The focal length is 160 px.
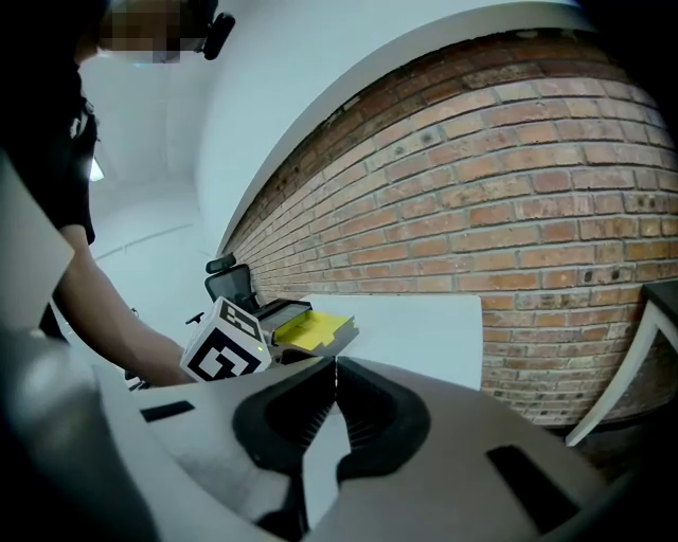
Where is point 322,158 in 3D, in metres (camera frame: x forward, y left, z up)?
(0.542, 0.066, 0.458)

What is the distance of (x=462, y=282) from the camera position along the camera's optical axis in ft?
1.274

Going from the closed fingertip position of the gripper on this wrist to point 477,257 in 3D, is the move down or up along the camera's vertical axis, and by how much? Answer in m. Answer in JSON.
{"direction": "up", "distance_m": 0.100}

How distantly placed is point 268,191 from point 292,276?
21.67 inches

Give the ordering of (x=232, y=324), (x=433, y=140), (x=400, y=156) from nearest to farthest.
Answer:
(x=232, y=324), (x=433, y=140), (x=400, y=156)

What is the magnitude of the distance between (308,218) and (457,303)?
66.5 centimetres

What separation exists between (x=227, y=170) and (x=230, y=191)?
0.148 metres

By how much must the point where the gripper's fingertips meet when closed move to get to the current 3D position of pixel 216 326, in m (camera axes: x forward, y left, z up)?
(0.006, 0.097, 0.010)

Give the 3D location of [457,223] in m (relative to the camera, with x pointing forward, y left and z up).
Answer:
(0.353, -0.307, 0.135)

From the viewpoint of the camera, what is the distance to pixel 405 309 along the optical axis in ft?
1.456

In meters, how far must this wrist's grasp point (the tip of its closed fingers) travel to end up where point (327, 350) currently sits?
0.248

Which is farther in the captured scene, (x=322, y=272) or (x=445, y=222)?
(x=322, y=272)

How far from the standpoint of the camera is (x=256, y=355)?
0.402 feet

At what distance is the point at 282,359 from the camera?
198mm

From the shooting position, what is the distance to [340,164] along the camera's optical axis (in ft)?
1.666

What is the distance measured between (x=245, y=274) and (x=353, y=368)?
167.3 centimetres

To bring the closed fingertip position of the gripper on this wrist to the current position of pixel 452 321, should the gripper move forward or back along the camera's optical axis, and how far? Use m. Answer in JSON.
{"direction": "forward", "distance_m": 0.211}

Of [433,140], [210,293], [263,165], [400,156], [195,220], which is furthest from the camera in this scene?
[195,220]

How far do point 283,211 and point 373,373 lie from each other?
2.980 feet

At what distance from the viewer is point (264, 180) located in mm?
730

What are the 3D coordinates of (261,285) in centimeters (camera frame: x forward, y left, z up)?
(146.7, 76.4, -9.7)

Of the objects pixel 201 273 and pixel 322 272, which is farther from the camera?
pixel 201 273

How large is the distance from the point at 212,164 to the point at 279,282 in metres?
1.303

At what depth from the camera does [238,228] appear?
4.606 feet

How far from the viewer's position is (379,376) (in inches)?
3.07

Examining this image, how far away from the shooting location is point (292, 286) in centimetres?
103.0

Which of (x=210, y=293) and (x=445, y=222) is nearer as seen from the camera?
(x=445, y=222)
